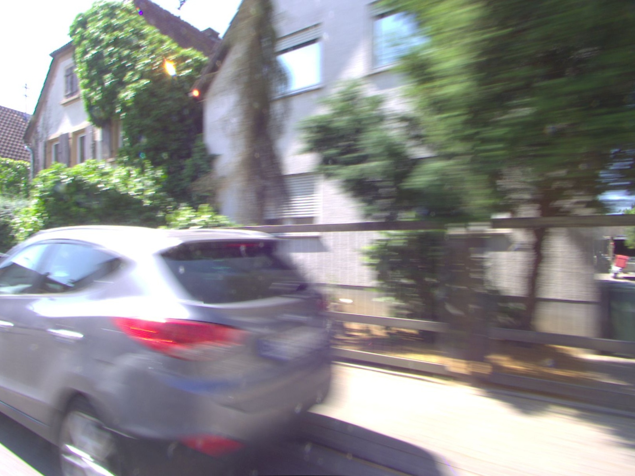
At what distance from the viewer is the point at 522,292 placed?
19.3ft

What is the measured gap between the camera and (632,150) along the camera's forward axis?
3333 millimetres

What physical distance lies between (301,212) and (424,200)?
4175 millimetres

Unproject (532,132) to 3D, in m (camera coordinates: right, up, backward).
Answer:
(1.73, 0.81, -3.24)

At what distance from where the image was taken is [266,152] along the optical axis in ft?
21.2

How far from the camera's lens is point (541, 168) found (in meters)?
3.42

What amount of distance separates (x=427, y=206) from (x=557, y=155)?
4.44ft

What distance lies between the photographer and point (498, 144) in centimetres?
338

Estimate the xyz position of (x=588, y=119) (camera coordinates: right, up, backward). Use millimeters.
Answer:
(2213, 929, -3308)

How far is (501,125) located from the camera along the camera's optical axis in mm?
3339

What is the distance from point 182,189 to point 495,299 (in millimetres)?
7565

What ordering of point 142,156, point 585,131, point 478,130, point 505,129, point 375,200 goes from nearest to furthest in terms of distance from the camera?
point 585,131 → point 505,129 → point 478,130 → point 375,200 → point 142,156

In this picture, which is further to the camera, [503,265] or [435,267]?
[503,265]

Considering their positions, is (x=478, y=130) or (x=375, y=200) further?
(x=375, y=200)

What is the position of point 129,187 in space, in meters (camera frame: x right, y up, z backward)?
(-4.07, 1.06, -8.28)

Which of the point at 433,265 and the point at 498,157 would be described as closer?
the point at 498,157

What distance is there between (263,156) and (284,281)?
13.9 ft

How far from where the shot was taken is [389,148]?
395 cm

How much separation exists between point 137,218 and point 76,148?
7776mm

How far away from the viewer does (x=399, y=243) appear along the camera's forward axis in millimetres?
5443

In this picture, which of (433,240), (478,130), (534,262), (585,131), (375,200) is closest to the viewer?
(585,131)

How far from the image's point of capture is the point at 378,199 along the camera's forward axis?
4.48 metres

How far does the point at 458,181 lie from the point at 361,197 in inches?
50.2
